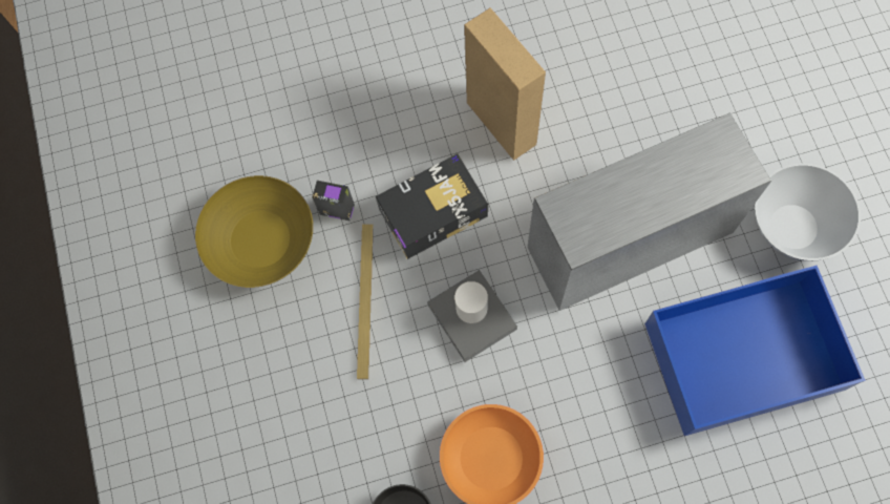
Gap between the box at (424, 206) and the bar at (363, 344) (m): 0.013
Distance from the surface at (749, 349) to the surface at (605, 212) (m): 0.219
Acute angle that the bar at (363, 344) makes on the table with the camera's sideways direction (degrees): 90
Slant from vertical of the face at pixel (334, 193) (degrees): 90
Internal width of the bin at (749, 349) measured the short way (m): 0.107
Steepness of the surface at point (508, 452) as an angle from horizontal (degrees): 0
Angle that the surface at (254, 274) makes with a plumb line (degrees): 55
